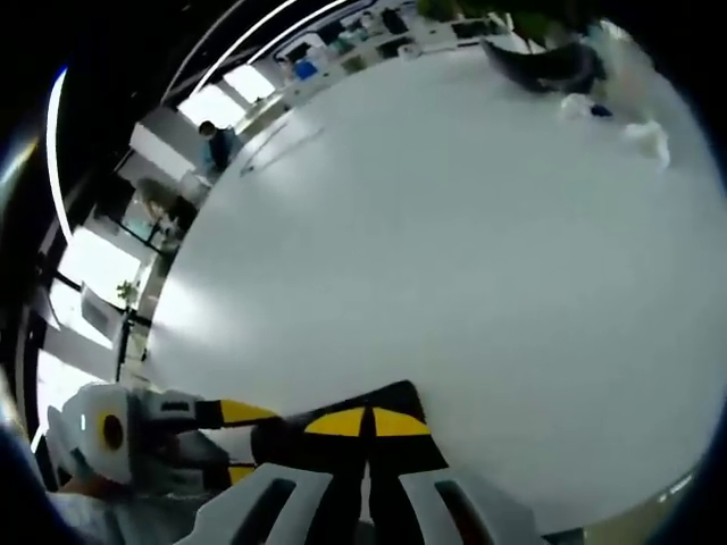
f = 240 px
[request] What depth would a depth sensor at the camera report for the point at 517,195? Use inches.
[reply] about 5.8in
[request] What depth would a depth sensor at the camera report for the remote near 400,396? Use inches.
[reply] about 4.8in
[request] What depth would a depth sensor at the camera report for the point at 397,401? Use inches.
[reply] about 4.8in
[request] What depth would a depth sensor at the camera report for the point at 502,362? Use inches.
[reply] about 4.5in
